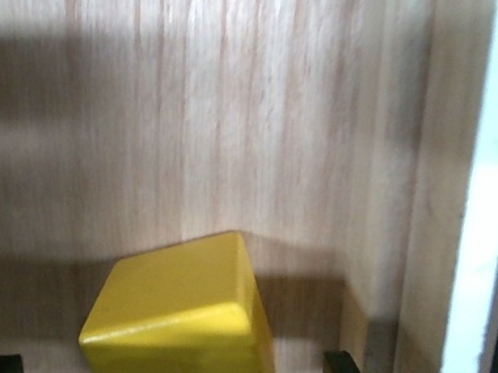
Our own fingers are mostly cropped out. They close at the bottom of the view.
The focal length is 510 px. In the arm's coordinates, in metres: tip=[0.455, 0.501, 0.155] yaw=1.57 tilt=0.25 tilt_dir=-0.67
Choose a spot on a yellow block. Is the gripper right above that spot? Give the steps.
Yellow block: at (185, 347)
Spot straight below the gripper: (174, 361)
Offset right in the picture ~ 0.007 m
Offset up in the picture ~ 0.018 m
Picture right, in the arm's axes = (cos(yaw), sin(yaw)) = (cos(1.57), sin(1.57)) = (0.001, 1.000)
Picture up, in the arm's axes = (-sin(yaw), cos(yaw)) = (-1.000, 0.001)
Move = offset right * picture right + offset up * picture up = 0.007 * (0.001, 1.000) + 0.018 * (-1.000, 0.001) = (-0.018, 0.007) m
New position = tip + move = (0.455, 0.501) + (-0.018, 0.007) = (0.437, 0.508) m
Distance to move = sqrt((-0.018)**2 + 0.007**2) = 0.019 m
Lined up (within 0.02 m)? 0.019 < 0.02, so yes
